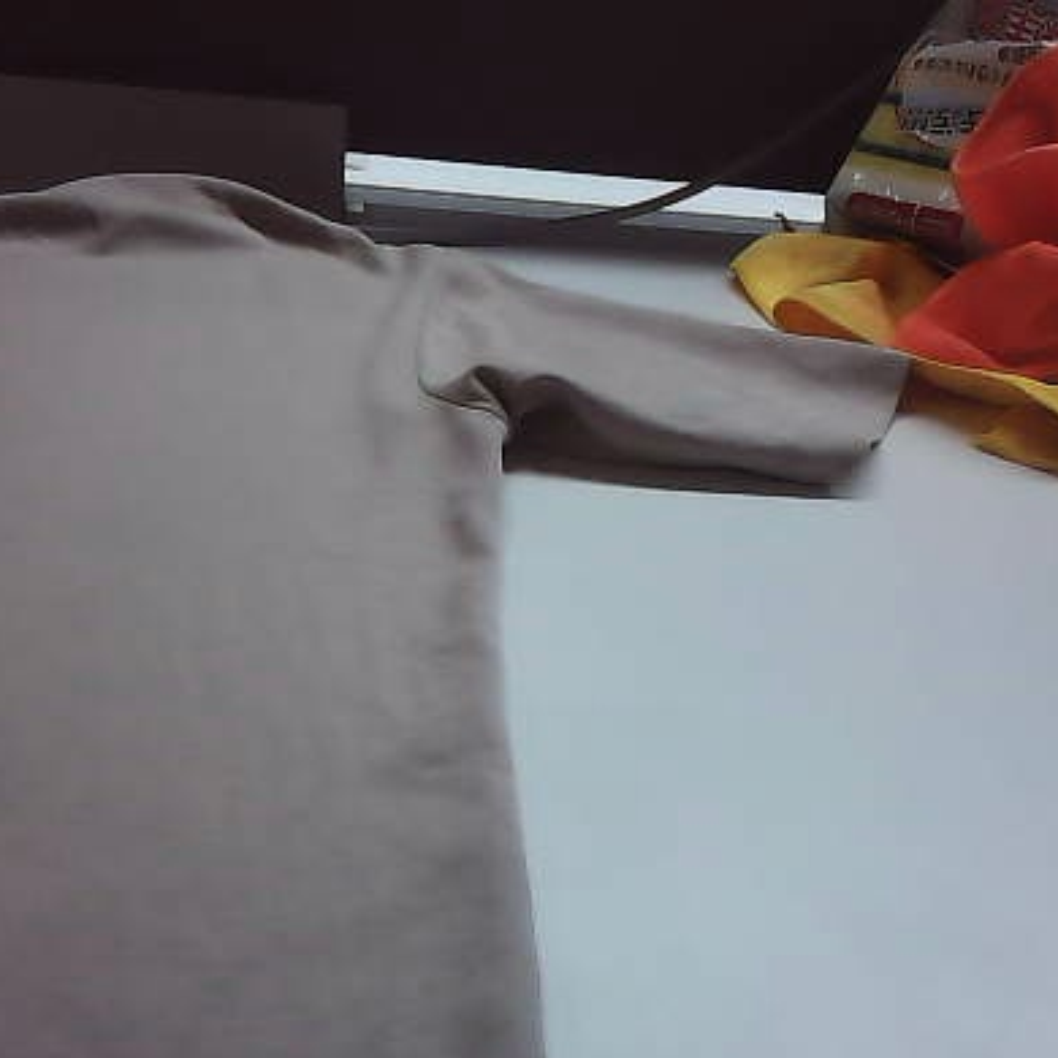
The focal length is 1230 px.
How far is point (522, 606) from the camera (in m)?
0.40
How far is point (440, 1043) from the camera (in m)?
0.26
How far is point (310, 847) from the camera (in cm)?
29.8
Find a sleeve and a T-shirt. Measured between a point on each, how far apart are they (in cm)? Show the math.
Sleeve: at (779, 392), depth ≈ 57.5 cm
T-shirt: at (85, 855), depth ≈ 28.8 cm
Offset across the image ≈ 27.8 cm
Depth offset = 57.5 − 28.8 = 28.7 cm
Straight-line distance = √(offset across the image² + depth offset²) = √(27.8² + 28.7²) = 40.0 cm
